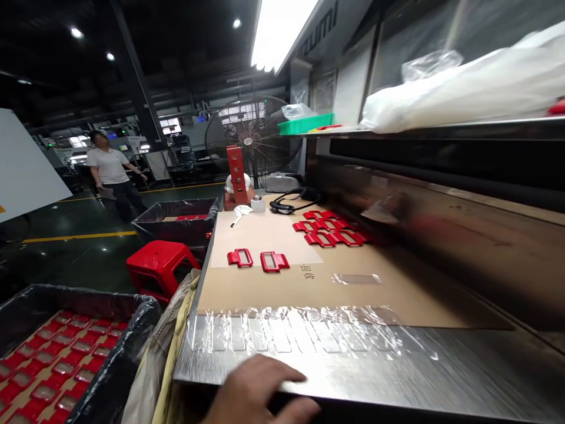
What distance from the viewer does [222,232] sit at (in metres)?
0.727

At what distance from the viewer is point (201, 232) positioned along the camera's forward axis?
1148 millimetres

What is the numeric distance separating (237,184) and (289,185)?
0.372 m

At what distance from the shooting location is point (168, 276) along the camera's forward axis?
36.07 inches

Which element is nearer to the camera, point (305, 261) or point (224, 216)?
point (305, 261)

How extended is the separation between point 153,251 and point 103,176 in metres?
2.054

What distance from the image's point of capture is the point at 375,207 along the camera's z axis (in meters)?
0.668

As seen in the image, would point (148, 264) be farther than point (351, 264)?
Yes

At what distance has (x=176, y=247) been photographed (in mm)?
1088

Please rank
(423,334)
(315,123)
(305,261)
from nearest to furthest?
(423,334), (305,261), (315,123)

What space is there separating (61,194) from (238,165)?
185.1 cm

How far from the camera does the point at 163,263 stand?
897 mm

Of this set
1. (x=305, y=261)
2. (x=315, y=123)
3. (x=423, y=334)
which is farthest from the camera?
(x=315, y=123)

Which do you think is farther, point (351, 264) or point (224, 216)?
point (224, 216)

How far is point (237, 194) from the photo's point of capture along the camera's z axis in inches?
35.67

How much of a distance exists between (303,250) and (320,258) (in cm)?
5.2

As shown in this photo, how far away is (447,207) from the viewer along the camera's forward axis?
21.69 inches

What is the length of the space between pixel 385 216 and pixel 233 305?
0.521m

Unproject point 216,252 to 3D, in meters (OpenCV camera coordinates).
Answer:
(-0.216, 0.184, 0.597)

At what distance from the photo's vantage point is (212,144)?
383.8 centimetres

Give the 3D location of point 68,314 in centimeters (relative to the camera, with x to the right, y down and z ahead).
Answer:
(-98.3, 67.2, 58.8)

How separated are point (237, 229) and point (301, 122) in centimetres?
63.9

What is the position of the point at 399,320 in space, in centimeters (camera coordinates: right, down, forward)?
(19.9, 26.9, 45.8)
